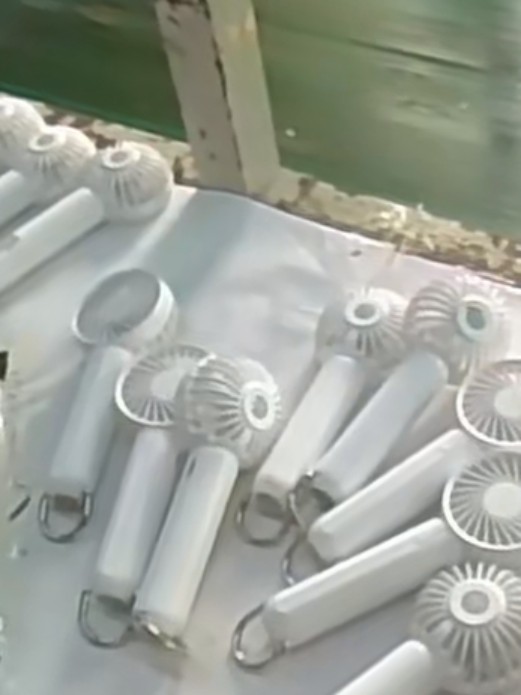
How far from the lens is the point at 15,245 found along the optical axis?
28.20 inches

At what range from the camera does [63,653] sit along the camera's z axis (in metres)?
0.53

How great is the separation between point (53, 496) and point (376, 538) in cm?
17.0

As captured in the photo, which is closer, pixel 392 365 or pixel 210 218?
pixel 392 365

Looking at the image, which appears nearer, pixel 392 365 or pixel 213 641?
pixel 213 641

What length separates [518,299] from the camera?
0.62 meters

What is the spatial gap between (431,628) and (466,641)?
16 mm

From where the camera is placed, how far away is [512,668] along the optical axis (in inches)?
18.11

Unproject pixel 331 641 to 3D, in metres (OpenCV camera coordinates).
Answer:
(0.031, 0.132, 0.495)

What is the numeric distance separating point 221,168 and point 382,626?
0.35m

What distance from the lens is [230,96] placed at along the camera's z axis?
700 millimetres

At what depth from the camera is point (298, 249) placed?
2.292 ft

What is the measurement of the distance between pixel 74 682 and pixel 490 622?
0.633 ft

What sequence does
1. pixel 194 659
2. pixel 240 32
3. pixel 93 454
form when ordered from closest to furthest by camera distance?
pixel 194 659, pixel 93 454, pixel 240 32

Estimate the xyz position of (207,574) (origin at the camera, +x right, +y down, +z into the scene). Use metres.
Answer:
(-0.025, 0.109, 0.535)

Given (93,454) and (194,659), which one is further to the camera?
(93,454)

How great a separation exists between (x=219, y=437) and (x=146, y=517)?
2.06 inches

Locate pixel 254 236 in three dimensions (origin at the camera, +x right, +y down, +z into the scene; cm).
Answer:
(-0.3, -6.9, 71.2)

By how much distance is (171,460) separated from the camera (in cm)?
56.0

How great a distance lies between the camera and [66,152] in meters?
0.78

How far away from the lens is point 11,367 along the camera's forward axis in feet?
2.20

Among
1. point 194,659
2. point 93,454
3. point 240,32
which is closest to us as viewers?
point 194,659

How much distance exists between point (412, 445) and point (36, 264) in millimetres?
288
